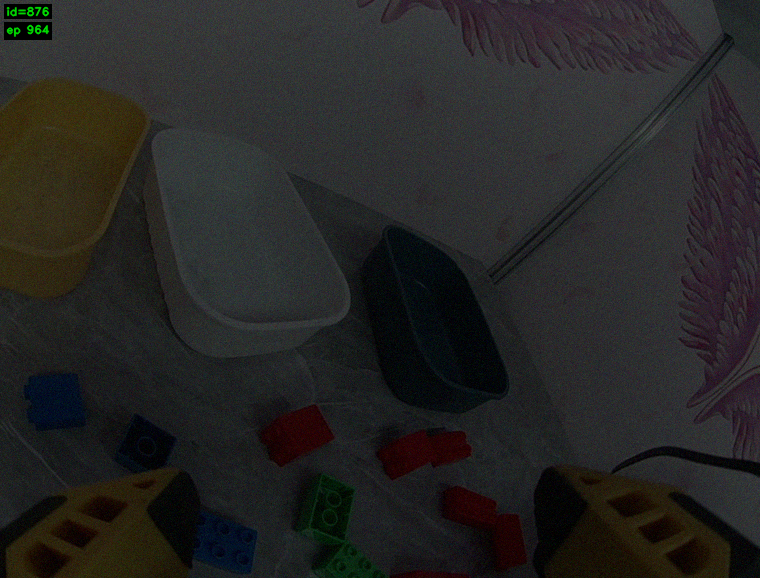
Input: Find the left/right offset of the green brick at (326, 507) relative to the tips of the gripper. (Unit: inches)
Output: That's 1.3 inches to the left.
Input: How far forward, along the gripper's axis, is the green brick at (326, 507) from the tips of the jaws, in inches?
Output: About 4.1 inches, forward only.
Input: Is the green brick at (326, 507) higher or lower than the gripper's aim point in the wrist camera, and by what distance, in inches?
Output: I'd say 6.7 inches down.
